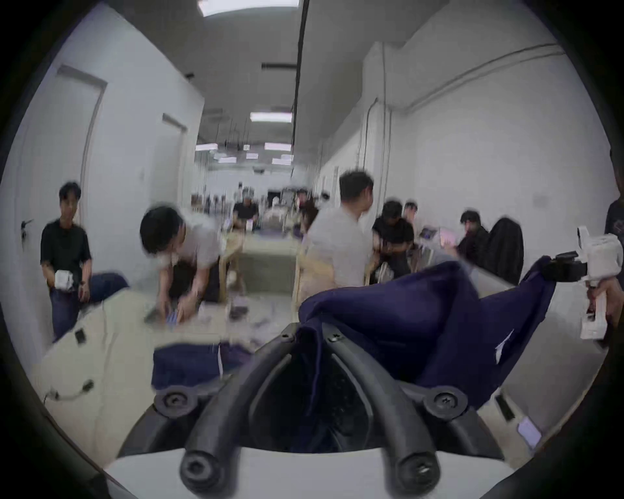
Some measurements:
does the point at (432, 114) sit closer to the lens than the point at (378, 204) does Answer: Yes.
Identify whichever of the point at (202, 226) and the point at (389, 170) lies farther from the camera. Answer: The point at (389, 170).
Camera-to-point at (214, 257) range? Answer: About 100.9 centimetres.
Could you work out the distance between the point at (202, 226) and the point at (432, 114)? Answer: About 363.9 centimetres.
